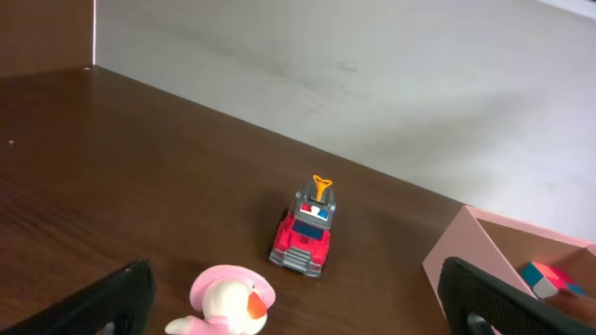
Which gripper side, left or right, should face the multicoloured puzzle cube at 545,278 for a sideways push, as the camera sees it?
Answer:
Right
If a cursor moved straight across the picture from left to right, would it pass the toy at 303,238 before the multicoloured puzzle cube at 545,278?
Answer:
Yes
